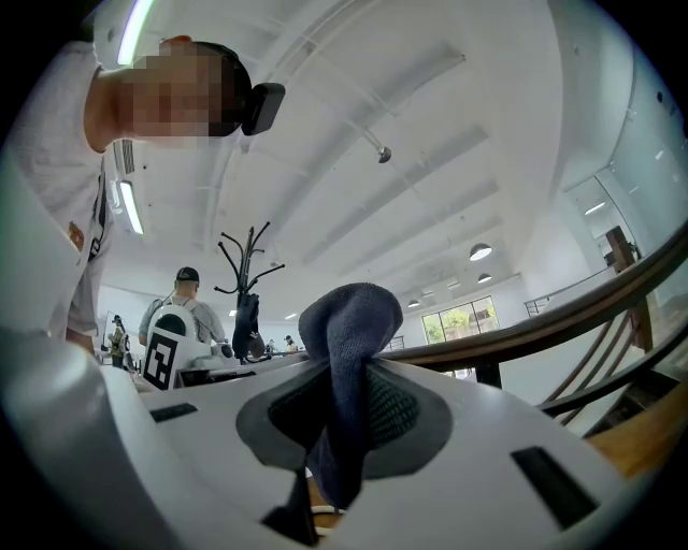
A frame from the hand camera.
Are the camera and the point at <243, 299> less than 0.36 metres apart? no
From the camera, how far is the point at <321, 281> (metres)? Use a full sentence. In camera coordinates, the point at <321, 281> has a depth of 7.13 metres.
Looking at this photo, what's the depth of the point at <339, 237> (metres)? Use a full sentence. From the lens, the point at <339, 237> is about 4.94 metres away.
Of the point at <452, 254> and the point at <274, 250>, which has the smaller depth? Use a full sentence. Of the point at <452, 254> and the point at <274, 250>, nearest the camera position is the point at <274, 250>.
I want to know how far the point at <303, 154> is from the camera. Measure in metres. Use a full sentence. The estimated depth of the point at <303, 154> from the camera is 2.60 metres.
